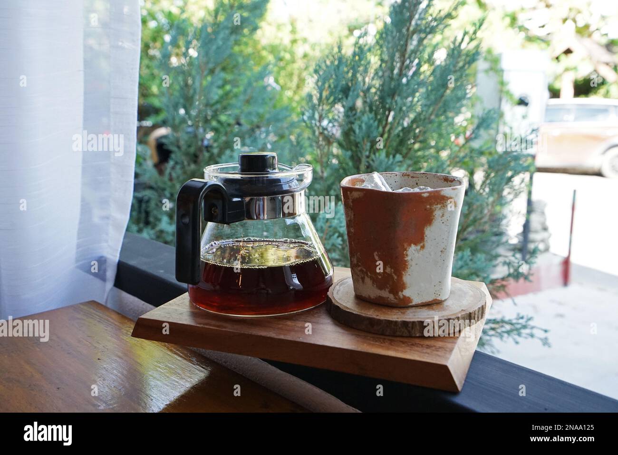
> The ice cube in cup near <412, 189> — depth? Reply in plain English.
The camera is 24.5 in from the ice cube in cup near <412, 189>.
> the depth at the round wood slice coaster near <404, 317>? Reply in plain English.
Its depth is about 22.1 in.
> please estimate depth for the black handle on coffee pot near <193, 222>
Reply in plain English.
About 22.6 in.
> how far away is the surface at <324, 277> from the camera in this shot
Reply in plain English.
Close to 24.8 in.
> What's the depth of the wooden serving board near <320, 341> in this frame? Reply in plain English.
I'd say 22.0 in.
